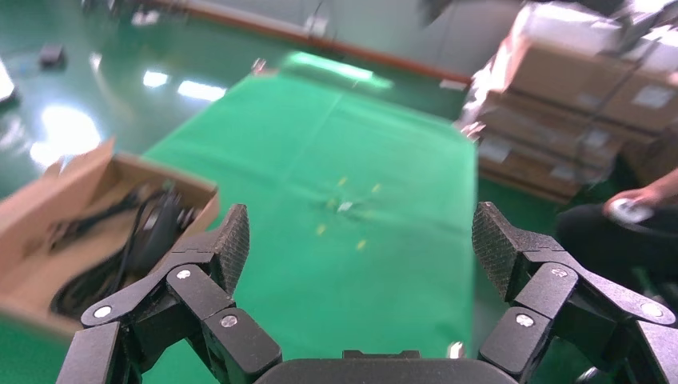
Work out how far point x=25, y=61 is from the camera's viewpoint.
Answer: 2.6 m
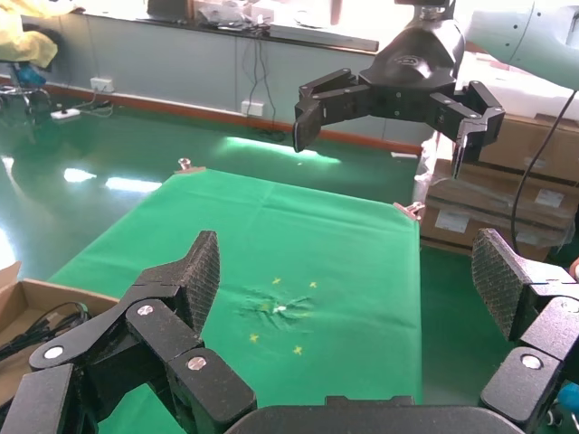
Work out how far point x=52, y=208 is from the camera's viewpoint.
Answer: 2.5 m
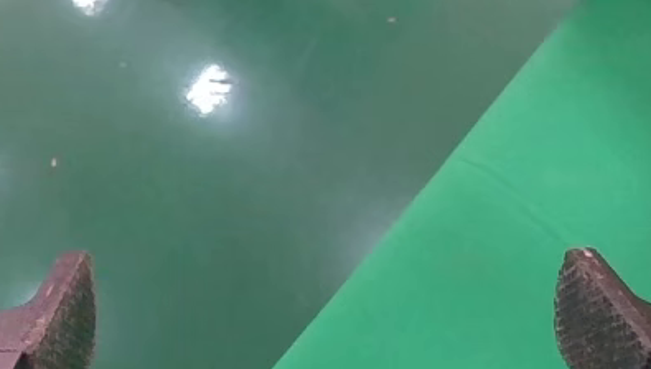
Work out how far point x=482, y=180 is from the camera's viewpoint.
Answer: 0.4 m
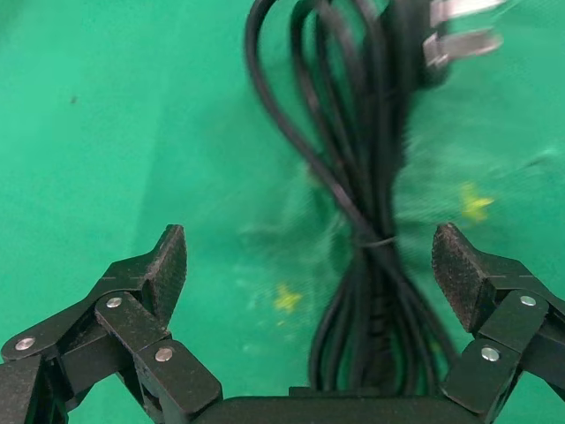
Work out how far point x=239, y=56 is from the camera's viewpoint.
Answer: 0.2 m
